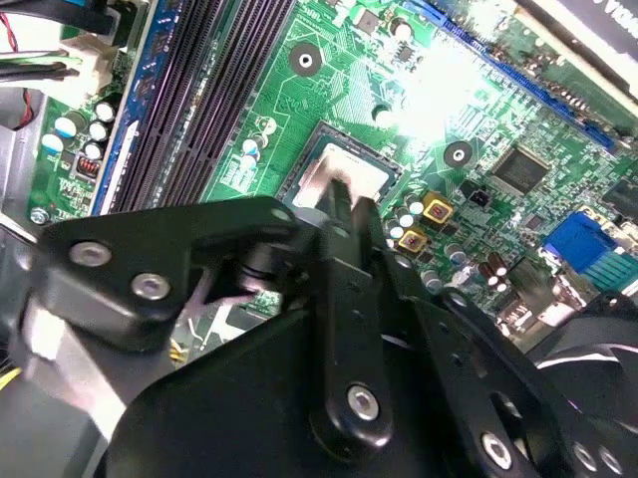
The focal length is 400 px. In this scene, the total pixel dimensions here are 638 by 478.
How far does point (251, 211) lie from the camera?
0.11 metres

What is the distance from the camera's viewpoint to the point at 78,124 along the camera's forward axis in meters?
0.15

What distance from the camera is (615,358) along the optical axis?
0.15 m

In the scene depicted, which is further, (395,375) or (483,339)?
(483,339)

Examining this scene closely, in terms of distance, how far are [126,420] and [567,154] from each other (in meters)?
0.19

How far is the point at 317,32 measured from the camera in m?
0.14

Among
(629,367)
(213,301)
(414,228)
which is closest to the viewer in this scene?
(213,301)

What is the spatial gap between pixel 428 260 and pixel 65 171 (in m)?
0.17

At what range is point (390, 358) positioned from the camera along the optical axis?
0.283 feet

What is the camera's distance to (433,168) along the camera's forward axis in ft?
0.57

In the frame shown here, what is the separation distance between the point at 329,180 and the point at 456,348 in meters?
0.09

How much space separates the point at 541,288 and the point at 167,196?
176 mm

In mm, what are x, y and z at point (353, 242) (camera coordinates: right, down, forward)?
(11, 2, 123)

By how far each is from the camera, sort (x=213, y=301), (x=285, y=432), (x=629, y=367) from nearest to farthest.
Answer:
(x=285, y=432)
(x=213, y=301)
(x=629, y=367)

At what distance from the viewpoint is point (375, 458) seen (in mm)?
63

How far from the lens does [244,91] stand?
0.496 ft

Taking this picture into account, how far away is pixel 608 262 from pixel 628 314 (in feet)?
0.13

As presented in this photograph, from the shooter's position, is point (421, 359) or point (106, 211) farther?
point (106, 211)

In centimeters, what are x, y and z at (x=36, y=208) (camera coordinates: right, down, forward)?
(-12.8, -1.3, 17.7)

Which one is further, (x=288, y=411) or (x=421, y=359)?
(x=421, y=359)

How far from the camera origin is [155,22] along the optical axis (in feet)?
0.37

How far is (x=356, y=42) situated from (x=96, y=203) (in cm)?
11.3

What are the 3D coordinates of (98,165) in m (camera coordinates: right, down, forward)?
(-0.090, -0.029, 0.160)
